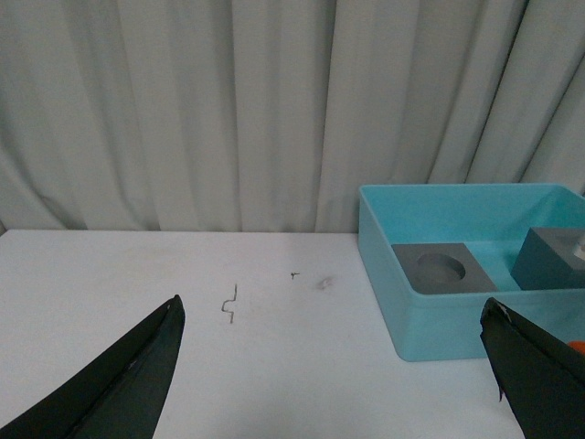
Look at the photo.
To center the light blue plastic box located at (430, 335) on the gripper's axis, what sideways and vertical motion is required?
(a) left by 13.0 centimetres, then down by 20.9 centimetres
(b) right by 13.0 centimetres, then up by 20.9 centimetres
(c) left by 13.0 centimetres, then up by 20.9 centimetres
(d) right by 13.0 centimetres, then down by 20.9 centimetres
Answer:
(d) right by 13.0 centimetres, then down by 20.9 centimetres
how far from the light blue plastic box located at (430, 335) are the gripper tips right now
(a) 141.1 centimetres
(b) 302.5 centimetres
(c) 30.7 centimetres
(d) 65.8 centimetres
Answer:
(c) 30.7 centimetres
